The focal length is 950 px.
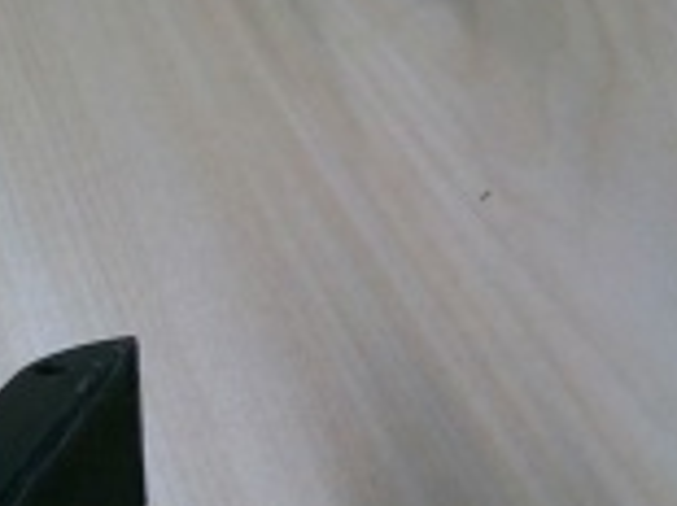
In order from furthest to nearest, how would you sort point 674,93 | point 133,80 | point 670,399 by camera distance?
point 133,80 → point 674,93 → point 670,399

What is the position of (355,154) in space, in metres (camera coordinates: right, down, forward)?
(0.003, -0.018, 0.177)

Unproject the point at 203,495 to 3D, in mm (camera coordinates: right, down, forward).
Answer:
(-22, 40, 156)

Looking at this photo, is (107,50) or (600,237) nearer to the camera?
(600,237)

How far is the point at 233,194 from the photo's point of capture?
0.178 m

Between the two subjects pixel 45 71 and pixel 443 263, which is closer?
pixel 443 263

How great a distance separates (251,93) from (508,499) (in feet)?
0.300

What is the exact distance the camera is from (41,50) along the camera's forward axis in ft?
0.663

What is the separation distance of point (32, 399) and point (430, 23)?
125 mm

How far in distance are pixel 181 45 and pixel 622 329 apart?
0.103m

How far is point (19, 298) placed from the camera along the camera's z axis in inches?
7.01

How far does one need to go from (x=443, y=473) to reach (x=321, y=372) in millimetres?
27

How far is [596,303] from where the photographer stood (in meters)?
0.156

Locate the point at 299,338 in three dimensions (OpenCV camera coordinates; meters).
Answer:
(-0.007, 0.015, 0.164)

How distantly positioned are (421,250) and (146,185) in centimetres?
5.5

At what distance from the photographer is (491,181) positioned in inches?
6.66

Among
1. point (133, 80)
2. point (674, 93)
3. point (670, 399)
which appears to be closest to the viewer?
point (670, 399)

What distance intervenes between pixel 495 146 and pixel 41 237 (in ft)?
0.284

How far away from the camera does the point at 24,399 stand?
0.084 metres

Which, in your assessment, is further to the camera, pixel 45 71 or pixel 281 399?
pixel 45 71

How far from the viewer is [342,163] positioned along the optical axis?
176 millimetres

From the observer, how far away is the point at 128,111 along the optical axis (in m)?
0.191

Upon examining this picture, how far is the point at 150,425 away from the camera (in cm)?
16.3
